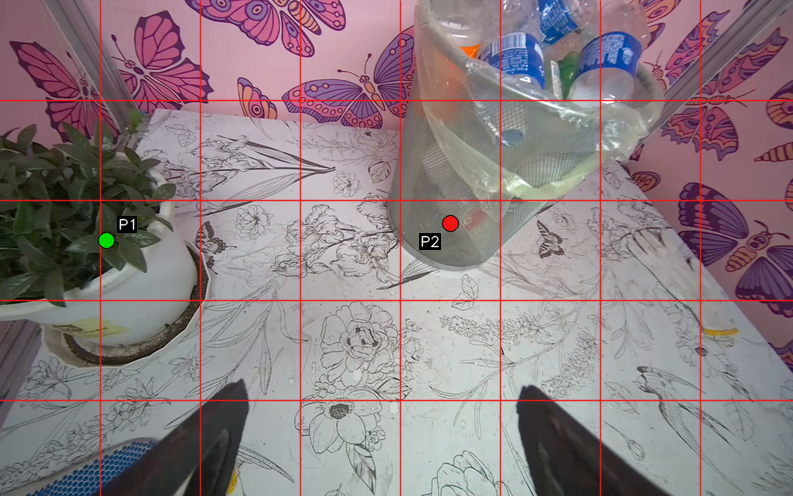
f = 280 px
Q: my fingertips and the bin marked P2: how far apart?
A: 0.307 meters
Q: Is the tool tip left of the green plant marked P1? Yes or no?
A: no
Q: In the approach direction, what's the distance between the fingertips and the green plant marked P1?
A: 0.125 meters
